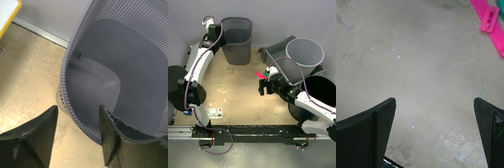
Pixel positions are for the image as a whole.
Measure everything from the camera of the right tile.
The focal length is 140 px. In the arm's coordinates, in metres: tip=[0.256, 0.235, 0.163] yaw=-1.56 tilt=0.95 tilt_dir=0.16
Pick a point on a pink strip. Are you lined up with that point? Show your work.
Pink strip: at (501, 40)
Where the gripper would land, going straight down: (449, 95)
Gap right in the picture ≈ 0.104 m
Gap up in the picture ≈ 0.108 m
Picture right, in the arm's axes = (cos(yaw), sin(yaw)) = (cos(-1.56), sin(-1.56)) = (0.011, -1.000)
Picture up, in the arm's axes = (-sin(yaw), cos(yaw)) = (1.000, 0.011)
Move = gap right * picture right + gap up * picture up = 0.104 * (0.011, -1.000) + 0.108 * (1.000, 0.011) = (0.109, -0.103) m
New position = tip + move = (0.256, 0.235) + (0.109, -0.103) = (0.365, 0.132) m
Distance to move = sqrt(0.109^2 + (-0.103)^2) = 0.150 m
Lined up (within 0.02 m)? 0.150 >= 0.02, so no
